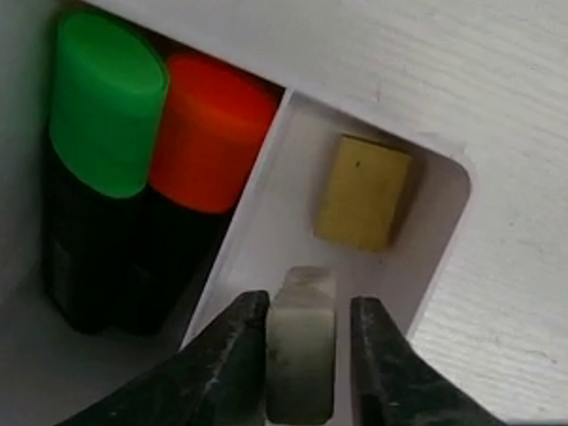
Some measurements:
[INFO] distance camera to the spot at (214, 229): 7.5in.
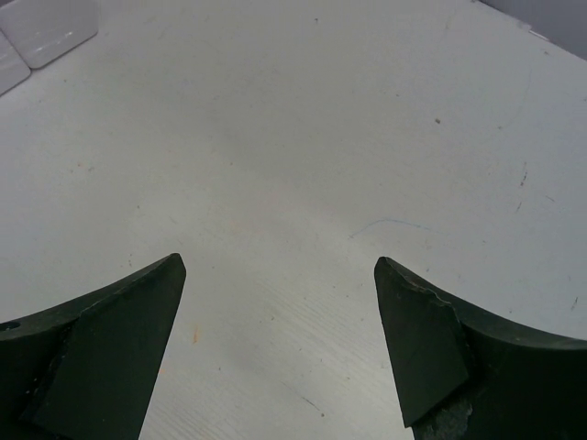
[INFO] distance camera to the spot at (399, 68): 17.2in.
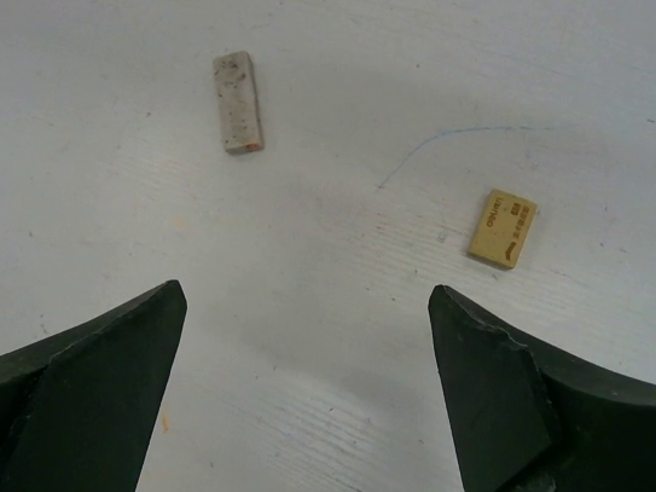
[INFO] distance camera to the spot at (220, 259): 10.0in.
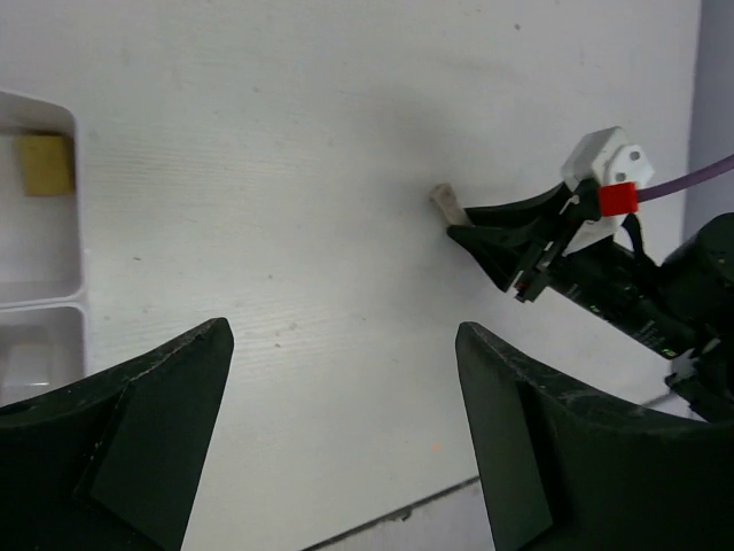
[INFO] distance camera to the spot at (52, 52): 10.4in.
